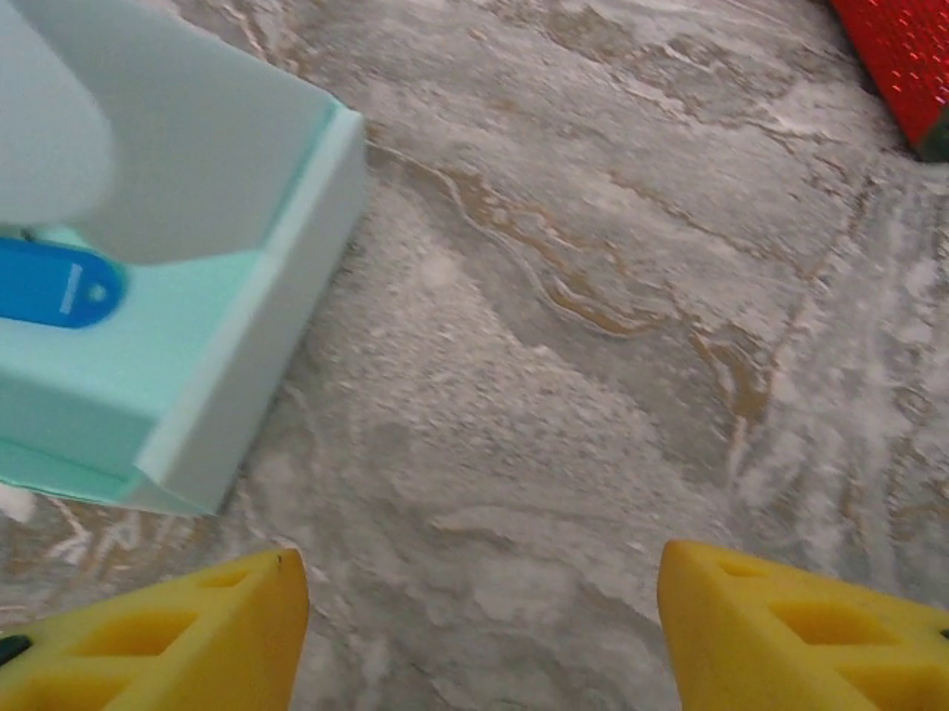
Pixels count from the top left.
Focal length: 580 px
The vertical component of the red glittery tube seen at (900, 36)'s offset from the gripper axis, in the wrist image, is 8.8 cm up.
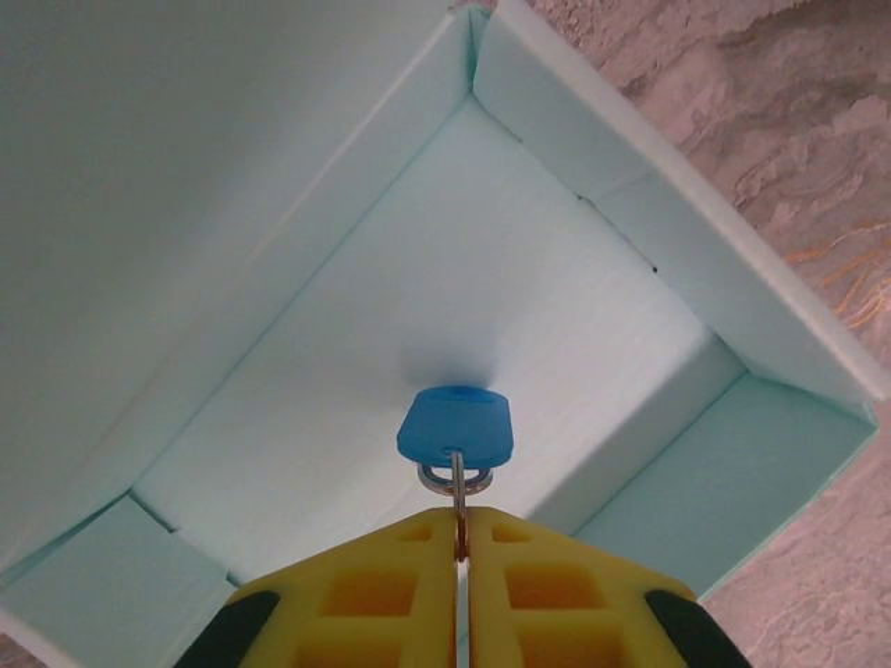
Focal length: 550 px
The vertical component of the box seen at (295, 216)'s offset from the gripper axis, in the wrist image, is 4.8 cm up.
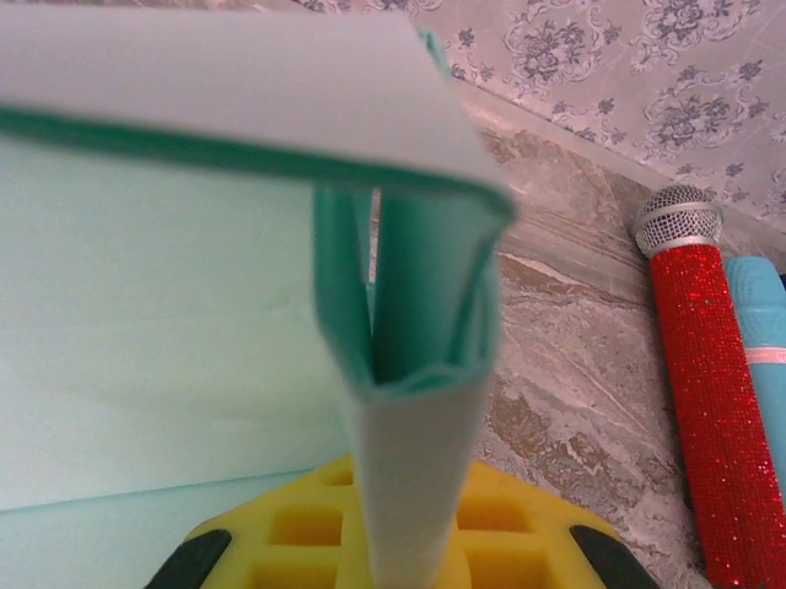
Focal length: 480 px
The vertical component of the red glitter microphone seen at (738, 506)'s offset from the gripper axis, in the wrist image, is 12.6 cm down.
